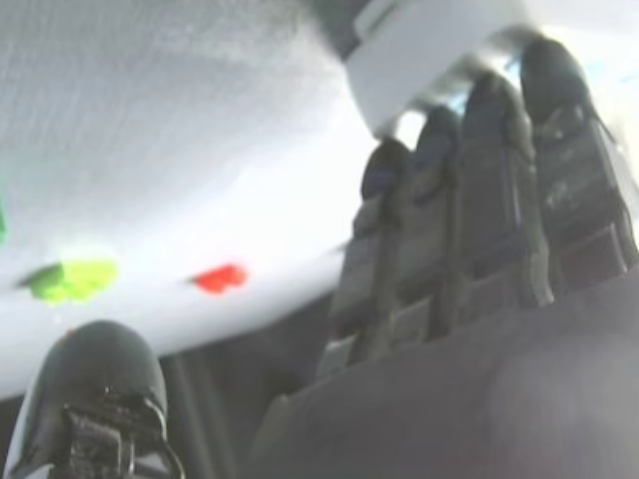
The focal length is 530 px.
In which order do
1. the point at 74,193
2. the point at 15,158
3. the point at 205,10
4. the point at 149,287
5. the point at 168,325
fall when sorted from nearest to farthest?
the point at 205,10 → the point at 15,158 → the point at 74,193 → the point at 149,287 → the point at 168,325

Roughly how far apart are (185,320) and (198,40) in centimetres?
44.8

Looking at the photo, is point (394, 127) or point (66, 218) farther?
point (66, 218)

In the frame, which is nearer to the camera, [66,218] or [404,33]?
[404,33]

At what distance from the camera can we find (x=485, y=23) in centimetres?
14.6

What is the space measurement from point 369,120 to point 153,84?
6.8 centimetres

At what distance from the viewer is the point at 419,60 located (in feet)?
0.533

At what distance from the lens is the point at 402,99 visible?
165 mm

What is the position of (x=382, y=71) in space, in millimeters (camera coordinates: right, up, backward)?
(21, 55, -175)

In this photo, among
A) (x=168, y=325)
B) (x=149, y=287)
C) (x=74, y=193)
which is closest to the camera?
(x=74, y=193)

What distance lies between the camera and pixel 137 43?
14.5 cm

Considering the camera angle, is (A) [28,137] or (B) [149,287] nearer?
(A) [28,137]

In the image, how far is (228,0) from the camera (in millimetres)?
142

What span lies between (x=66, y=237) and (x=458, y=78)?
0.184 meters

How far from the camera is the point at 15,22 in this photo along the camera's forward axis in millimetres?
123

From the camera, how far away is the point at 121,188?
0.729 feet

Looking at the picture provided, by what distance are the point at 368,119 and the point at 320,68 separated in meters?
0.028

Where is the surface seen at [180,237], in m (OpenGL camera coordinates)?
(-0.077, 0.001, -0.308)

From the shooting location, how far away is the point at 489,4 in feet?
0.483

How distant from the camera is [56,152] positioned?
0.179 meters

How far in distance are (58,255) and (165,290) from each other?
0.146 meters

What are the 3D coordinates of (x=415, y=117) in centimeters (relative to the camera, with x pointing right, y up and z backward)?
(3.1, 3.9, -17.1)

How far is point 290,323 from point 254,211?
1.685ft
